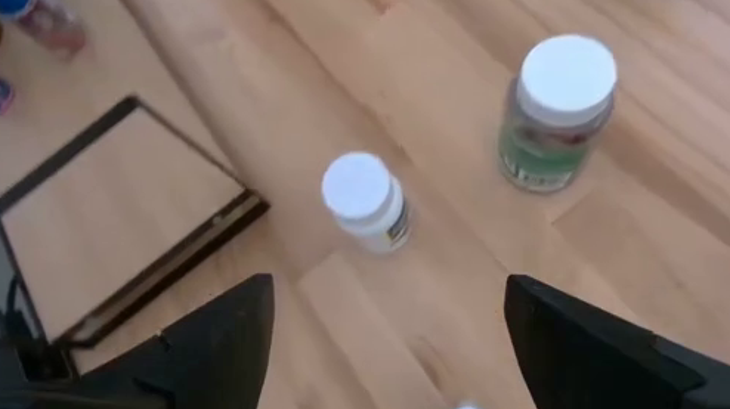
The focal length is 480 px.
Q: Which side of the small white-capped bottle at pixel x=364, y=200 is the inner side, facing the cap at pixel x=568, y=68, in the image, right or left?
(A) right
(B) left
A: A
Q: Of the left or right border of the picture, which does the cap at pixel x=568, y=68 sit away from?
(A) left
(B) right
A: A
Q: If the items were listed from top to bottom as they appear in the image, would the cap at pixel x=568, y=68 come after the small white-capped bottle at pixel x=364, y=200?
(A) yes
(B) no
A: B
